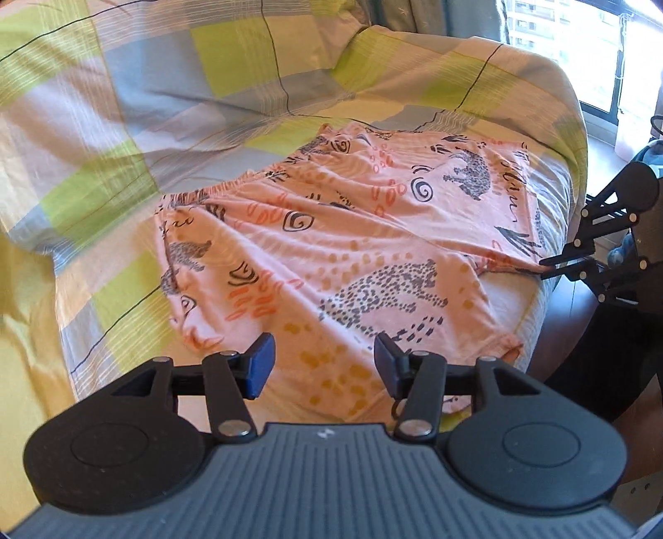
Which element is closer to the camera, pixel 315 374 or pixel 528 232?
pixel 315 374

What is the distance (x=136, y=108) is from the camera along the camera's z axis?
1.106 feet

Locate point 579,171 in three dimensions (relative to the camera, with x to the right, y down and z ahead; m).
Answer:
(0.484, -0.180, 0.434)

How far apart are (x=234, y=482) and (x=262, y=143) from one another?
52.7cm

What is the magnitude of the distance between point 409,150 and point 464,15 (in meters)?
0.466

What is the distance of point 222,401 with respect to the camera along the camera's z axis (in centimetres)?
7.0

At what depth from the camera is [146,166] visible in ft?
1.269

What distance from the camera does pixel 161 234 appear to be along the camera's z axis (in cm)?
32.3

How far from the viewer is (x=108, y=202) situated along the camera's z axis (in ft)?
1.180

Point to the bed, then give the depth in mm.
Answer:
(103, 124), 307 mm

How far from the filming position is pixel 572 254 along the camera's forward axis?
221 millimetres

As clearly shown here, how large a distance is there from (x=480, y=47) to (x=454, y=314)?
56.2cm

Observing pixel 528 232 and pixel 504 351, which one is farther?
pixel 528 232

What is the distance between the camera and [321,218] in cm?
32.3

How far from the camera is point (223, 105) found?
462 mm

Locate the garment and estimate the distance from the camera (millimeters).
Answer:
(332, 233), 310 millimeters

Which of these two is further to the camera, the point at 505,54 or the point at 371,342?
the point at 505,54

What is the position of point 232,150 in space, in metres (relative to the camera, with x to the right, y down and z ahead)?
(-0.165, -0.197, 0.493)

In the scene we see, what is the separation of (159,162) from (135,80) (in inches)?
5.38
